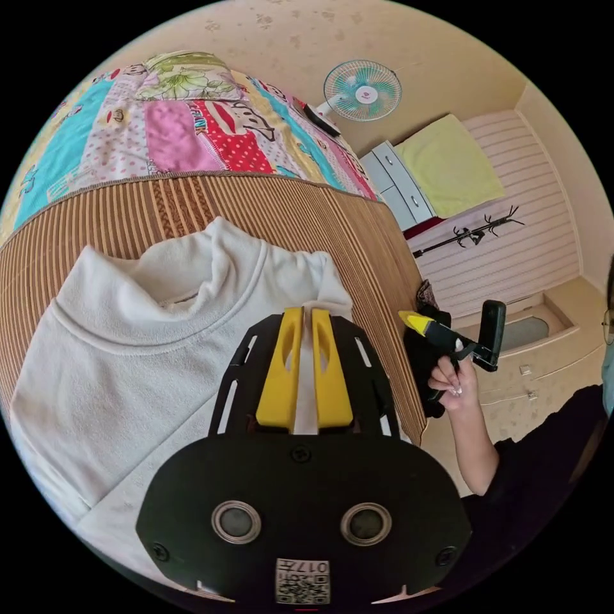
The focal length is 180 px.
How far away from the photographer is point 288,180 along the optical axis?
0.310 meters

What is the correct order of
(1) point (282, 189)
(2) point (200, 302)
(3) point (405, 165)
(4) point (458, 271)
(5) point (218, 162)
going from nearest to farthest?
(2) point (200, 302) < (5) point (218, 162) < (1) point (282, 189) < (3) point (405, 165) < (4) point (458, 271)

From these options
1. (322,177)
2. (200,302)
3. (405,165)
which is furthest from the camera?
(405,165)

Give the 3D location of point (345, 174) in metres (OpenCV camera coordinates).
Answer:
(0.136, -0.539, 0.569)

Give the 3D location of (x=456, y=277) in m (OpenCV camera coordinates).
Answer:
(1.921, -0.473, 1.887)

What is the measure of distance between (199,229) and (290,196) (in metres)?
0.198

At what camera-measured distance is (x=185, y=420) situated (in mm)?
116

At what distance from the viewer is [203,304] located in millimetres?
145

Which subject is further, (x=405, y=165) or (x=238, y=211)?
(x=405, y=165)

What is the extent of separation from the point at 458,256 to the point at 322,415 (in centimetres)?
261.9

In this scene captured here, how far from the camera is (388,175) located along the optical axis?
138.8 centimetres

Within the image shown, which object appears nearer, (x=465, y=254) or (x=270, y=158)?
(x=270, y=158)

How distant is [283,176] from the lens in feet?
0.982

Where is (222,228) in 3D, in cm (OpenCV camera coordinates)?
(-9.2, -9.0, 16.7)

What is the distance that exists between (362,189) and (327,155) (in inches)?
8.45

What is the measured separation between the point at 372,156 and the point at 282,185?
1.849m

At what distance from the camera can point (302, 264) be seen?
0.234 meters

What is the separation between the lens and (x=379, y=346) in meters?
0.386

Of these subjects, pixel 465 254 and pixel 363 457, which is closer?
pixel 363 457

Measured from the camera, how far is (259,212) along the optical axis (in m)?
0.242

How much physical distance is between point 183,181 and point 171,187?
2.1 centimetres

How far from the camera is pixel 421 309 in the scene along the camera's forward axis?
0.691 metres

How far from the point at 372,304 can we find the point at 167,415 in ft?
1.396
